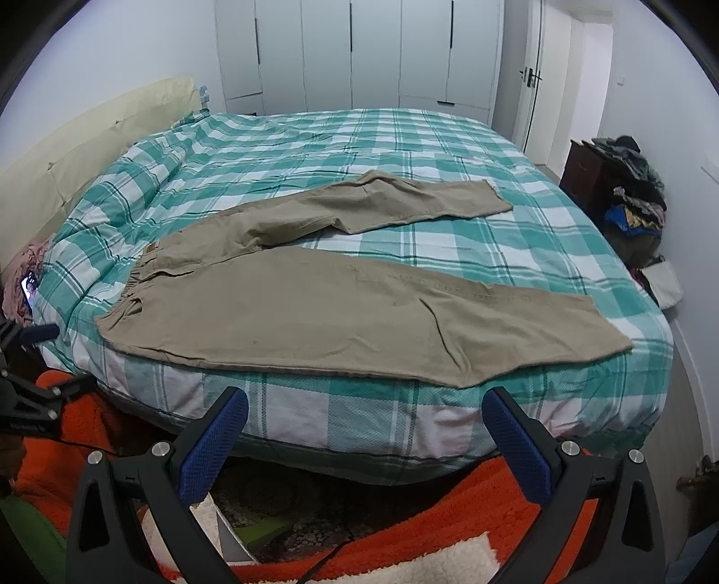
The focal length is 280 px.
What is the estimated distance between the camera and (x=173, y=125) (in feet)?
3.332

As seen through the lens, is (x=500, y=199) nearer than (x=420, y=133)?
Yes

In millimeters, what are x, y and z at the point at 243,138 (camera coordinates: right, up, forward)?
(-594, 844, 1080)

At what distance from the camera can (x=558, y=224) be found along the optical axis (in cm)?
52.9

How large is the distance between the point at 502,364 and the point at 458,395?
6.5cm

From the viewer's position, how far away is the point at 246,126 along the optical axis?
1.184 m

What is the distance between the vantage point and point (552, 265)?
1.475 ft

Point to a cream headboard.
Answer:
(90,135)

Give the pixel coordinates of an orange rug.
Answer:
[450, 508]

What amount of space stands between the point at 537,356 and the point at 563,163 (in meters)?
3.155

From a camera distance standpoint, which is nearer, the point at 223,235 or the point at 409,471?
the point at 409,471

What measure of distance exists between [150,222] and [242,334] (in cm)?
63.6

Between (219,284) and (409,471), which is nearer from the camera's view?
(409,471)

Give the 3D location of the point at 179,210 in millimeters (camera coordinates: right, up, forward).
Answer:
(-546, 292, 643)

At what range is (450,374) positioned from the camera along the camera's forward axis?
0.300 meters

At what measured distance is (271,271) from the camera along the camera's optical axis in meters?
0.438

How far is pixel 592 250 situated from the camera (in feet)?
1.512

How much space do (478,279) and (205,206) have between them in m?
0.696

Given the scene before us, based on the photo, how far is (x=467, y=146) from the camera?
891mm
